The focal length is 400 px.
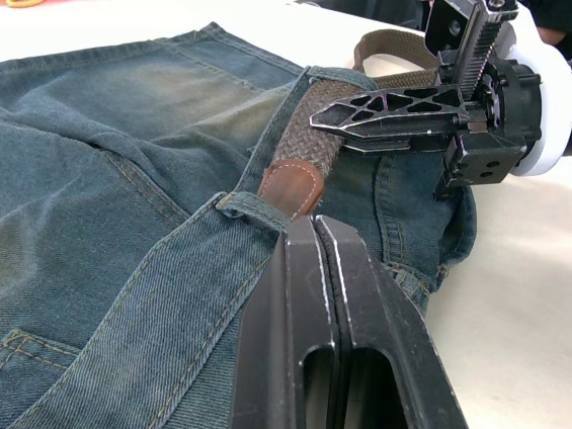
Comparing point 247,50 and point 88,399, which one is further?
point 247,50

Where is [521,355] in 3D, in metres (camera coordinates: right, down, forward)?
(0.111, 0.066, 0.187)

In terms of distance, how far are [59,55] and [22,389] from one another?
0.316m

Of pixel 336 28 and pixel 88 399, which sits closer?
pixel 88 399

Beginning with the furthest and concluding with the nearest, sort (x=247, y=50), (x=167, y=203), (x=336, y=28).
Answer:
(x=336, y=28) > (x=247, y=50) > (x=167, y=203)

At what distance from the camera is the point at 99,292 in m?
0.180

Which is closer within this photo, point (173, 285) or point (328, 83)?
point (173, 285)

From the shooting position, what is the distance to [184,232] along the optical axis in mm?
185

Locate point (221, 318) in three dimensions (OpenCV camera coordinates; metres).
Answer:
(-0.026, 0.041, 0.158)

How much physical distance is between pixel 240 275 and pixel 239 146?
13.4 cm

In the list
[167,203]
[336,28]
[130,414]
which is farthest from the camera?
[336,28]

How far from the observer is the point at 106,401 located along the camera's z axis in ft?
0.465

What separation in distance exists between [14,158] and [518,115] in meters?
0.283

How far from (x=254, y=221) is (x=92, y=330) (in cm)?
8.3

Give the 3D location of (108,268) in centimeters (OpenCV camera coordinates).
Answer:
(-8.5, 2.6, 19.0)

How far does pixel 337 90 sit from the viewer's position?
0.235m

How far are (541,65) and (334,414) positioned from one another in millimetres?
188

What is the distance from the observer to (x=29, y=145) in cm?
24.9

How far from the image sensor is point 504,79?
7.18 inches

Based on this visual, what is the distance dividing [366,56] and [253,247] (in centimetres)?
37.2

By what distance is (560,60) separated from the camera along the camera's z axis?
0.176 m

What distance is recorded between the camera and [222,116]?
31.5cm

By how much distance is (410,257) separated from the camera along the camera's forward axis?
0.218 meters
